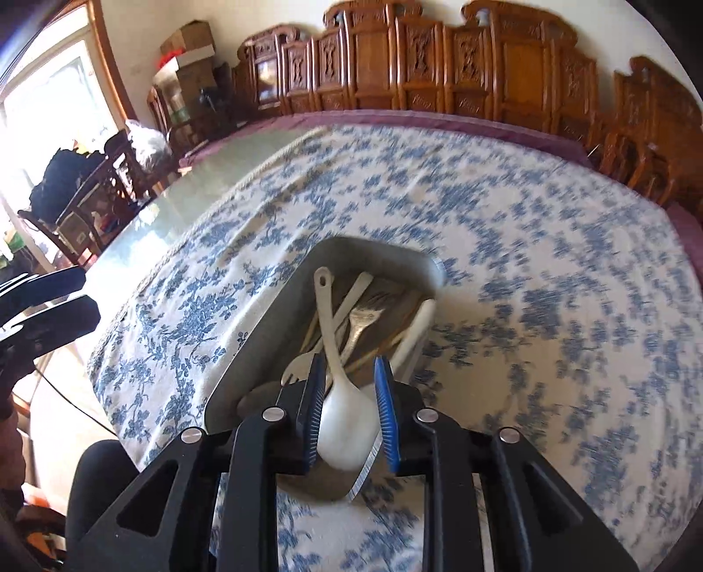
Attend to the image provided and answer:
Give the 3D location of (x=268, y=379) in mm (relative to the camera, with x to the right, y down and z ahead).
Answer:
(-72, 73, 225)

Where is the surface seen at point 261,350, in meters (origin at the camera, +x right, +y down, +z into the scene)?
(-0.073, 0.044, 0.213)

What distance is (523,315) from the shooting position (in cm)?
22.6

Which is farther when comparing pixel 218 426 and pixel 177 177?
pixel 177 177

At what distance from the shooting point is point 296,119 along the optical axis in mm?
1204

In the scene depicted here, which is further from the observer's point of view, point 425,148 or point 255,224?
point 425,148

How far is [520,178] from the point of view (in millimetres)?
373

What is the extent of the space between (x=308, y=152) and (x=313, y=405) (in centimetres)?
58.1

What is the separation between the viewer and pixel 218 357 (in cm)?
25.1

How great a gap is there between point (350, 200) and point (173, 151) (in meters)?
1.60

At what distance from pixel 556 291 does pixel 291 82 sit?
1663 millimetres

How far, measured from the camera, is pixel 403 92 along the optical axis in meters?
0.99

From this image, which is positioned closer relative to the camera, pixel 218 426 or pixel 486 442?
pixel 486 442

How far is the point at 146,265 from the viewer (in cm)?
40.1

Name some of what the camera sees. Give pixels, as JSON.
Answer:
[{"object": "bright sunlit window", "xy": [48, 101]}]

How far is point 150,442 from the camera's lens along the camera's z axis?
19.9cm

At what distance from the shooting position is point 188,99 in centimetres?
118.1

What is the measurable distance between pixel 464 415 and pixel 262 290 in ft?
0.80
